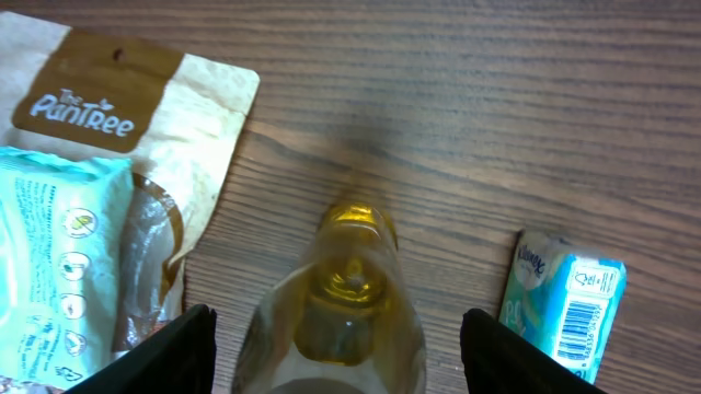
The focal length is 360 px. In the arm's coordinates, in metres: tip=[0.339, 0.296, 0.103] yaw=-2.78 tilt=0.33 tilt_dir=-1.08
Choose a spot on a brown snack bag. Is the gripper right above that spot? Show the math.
Brown snack bag: at (107, 96)
Going straight down, the gripper lands at: (356, 237)
Error right in the picture ≈ -0.131 m
Error up in the picture ≈ 0.076 m
Picture right, in the arm's axes = (cos(yaw), sin(yaw)) = (cos(-2.78), sin(-2.78)) = (-0.935, -0.354)
Picture up, in the arm's axes = (-sin(yaw), cos(yaw)) = (0.354, -0.935)
Move = error right × picture right + error up × picture up = -0.131 × (-0.935, -0.354) + 0.076 × (0.354, -0.935) = (0.149, -0.025) m
New position = tip + move = (0.339, 0.296) + (0.149, -0.025) = (0.488, 0.271) m
Length of the move = √(0.149² + (-0.025)²) = 0.151 m
Lined up (within 0.02 m)? 0.151 ≥ 0.02, so no
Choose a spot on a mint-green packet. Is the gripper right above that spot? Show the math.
Mint-green packet: at (565, 286)
Going straight down, the gripper lands at: (356, 237)
Error right in the picture ≈ 0.088 m
Error up in the picture ≈ -0.008 m
Picture right, in the arm's axes = (cos(yaw), sin(yaw)) = (cos(-2.78), sin(-2.78)) = (-0.935, -0.354)
Picture up, in the arm's axes = (-sin(yaw), cos(yaw)) = (0.354, -0.935)
Move = error right × picture right + error up × picture up = 0.088 × (-0.935, -0.354) + (-0.008) × (0.354, -0.935) = (-0.085, -0.024) m
New position = tip + move = (0.339, 0.296) + (-0.085, -0.024) = (0.254, 0.272) m
Length of the move = √((-0.085)² + (-0.024)²) = 0.088 m
Lined up (within 0.02 m)? 0.088 ≥ 0.02, so no
